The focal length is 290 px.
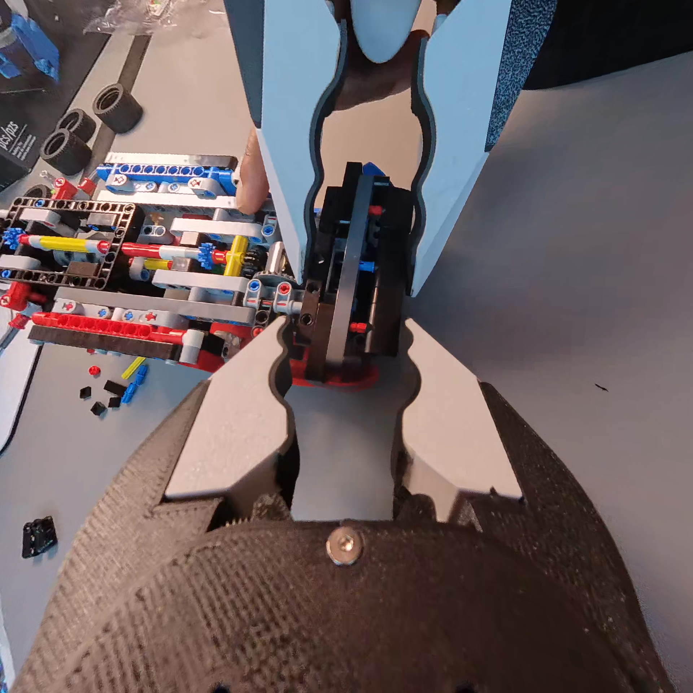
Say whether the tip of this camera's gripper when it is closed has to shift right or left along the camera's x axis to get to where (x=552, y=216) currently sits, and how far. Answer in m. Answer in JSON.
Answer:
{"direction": "right", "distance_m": 0.125}

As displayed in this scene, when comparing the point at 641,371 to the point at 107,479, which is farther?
the point at 107,479

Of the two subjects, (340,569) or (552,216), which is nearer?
(340,569)

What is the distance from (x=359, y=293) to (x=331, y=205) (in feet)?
0.162

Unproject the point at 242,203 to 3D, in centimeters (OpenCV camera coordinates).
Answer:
(-5.3, -7.3, 14.9)

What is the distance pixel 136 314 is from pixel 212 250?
1.99 inches

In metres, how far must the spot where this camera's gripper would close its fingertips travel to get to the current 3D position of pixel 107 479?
0.213

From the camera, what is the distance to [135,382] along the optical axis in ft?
0.725

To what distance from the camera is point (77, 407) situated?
23.6cm

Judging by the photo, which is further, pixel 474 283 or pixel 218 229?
pixel 474 283

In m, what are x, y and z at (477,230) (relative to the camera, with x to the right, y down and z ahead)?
(0.084, -0.075, 0.188)

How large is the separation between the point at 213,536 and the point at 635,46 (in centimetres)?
32.5

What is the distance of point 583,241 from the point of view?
16.9cm

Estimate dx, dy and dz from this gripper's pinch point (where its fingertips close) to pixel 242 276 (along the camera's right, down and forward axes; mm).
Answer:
(-57, -24, 5)

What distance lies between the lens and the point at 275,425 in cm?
7.7

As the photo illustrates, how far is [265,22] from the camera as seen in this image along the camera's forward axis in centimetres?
9.1

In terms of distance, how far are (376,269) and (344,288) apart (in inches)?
0.73

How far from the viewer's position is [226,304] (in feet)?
0.506

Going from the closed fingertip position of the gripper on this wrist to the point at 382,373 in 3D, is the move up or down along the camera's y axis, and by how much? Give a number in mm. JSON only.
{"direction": "down", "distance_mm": 31}

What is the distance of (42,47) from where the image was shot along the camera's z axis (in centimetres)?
34.1

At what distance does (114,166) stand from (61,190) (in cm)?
4.3

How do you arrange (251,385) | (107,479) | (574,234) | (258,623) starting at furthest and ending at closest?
(107,479)
(574,234)
(251,385)
(258,623)

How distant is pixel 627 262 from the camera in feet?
0.523

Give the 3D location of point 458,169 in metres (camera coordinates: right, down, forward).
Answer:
(0.042, -0.067, 0.110)

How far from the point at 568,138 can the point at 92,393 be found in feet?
1.287

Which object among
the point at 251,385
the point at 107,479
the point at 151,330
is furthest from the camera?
the point at 107,479

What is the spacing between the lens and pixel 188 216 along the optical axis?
173 mm
